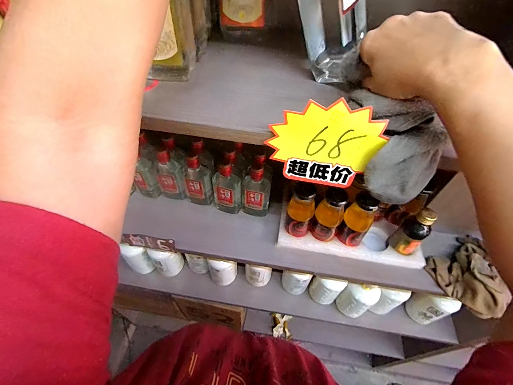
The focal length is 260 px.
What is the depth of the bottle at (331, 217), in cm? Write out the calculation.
Opposite edges: (338, 187), (320, 241)
Real span ≈ 10.7 cm
Apparent span = √((338 - 320)² + (241 - 187)²) = 57 px
Depth = focal length × real span / apparent span = 260 × 10.7 / 57 = 48.8 cm
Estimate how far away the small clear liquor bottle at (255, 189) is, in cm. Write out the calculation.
Opposite edges: (263, 167), (259, 216)
Real span ≈ 10.5 cm
Apparent span = √((263 - 259)² + (216 - 167)²) = 49 px
Depth = focal length × real span / apparent span = 260 × 10.5 / 49 = 55.7 cm
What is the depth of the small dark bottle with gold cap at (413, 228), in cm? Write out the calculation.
Opposite edges: (432, 210), (396, 251)
Real span ≈ 10.5 cm
Apparent span = √((432 - 396)² + (251 - 210)²) = 55 px
Depth = focal length × real span / apparent span = 260 × 10.5 / 55 = 49.6 cm
